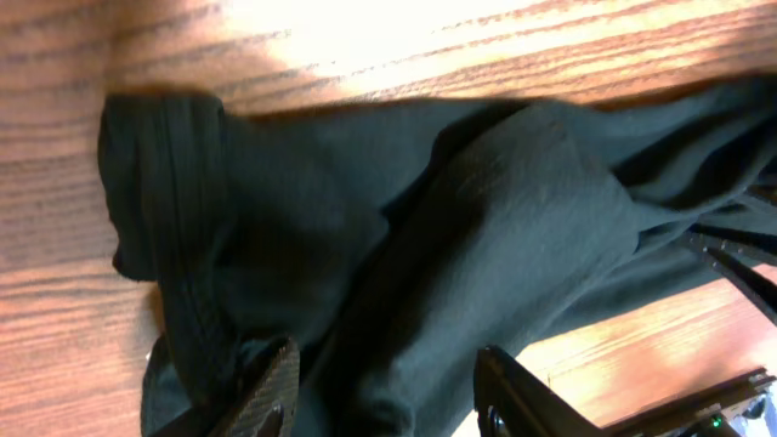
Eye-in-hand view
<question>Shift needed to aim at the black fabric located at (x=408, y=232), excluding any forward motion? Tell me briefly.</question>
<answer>Correction is 0.8 centimeters to the right and 0.4 centimeters up.</answer>
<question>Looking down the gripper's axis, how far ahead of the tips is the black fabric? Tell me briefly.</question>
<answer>I'd say 5.8 centimeters.</answer>
